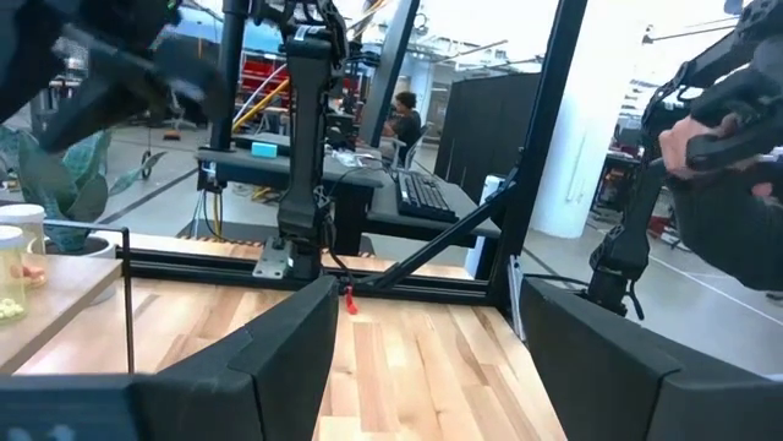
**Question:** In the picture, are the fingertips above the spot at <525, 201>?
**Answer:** no

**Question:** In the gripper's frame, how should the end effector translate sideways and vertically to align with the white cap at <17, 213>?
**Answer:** left by 0.296 metres and down by 0.039 metres

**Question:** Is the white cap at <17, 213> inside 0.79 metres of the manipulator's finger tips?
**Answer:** yes

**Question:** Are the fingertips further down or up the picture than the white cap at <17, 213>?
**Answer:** down

